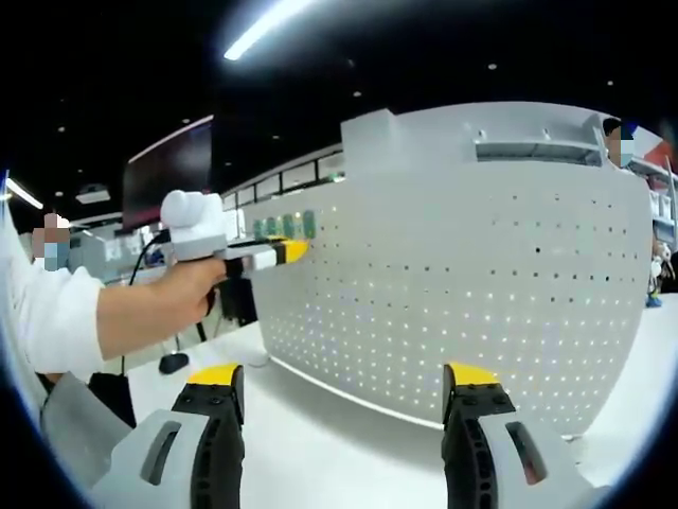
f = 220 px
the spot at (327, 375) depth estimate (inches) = 15
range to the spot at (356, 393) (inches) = 14
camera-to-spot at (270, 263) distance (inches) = 11
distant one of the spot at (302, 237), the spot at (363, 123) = spot at (363, 123)
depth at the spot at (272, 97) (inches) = 81
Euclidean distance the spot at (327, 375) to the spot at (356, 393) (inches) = 3
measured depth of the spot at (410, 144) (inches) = 98
